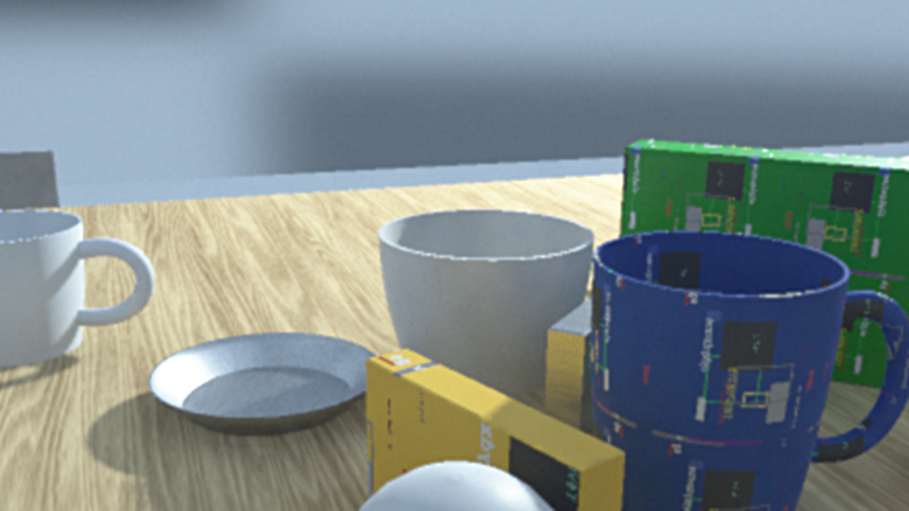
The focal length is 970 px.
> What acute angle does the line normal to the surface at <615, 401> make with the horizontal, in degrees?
~5 degrees.
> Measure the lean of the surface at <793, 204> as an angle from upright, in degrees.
~0 degrees.
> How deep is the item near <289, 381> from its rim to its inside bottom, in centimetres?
~1.4 centimetres.
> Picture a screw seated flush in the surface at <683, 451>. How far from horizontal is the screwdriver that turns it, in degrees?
~6 degrees.
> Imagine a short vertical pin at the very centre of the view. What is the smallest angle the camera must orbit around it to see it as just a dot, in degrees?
~75 degrees.
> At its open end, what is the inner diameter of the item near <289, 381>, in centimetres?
~10.5 centimetres.
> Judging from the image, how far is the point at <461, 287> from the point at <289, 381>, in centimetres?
~10.5 centimetres.
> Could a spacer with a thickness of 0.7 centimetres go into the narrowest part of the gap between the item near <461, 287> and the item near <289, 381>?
Yes.
